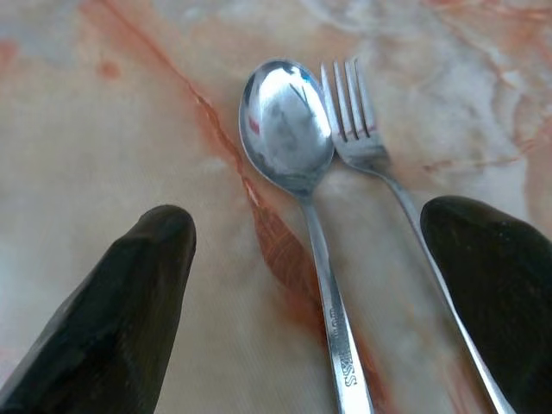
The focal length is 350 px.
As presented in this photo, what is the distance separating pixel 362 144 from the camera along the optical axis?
14.8 centimetres

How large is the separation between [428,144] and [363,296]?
0.073 meters

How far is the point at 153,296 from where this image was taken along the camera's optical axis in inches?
2.58

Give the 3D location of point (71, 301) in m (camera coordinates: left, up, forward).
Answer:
(0.038, -0.018, 0.064)

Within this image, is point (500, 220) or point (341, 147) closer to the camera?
point (500, 220)

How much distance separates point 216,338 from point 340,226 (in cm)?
6.2

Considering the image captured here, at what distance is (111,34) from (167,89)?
0.170 feet

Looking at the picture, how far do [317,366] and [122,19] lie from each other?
0.647 ft

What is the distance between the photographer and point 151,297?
65mm

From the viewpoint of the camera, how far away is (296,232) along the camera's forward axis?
137 millimetres

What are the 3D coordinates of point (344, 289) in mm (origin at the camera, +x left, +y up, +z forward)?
(-25, -31, 127)

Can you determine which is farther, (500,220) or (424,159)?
(424,159)

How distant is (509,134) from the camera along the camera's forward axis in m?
0.152

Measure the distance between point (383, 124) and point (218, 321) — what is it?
0.108 meters

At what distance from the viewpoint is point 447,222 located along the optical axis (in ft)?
0.279

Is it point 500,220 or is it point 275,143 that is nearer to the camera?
point 500,220

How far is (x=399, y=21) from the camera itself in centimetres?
17.9

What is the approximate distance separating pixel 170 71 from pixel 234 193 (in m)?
0.077

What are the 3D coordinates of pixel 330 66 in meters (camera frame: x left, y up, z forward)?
(-0.025, 0.065, 0.163)

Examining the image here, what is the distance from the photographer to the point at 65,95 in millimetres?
170

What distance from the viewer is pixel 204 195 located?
14.5 cm
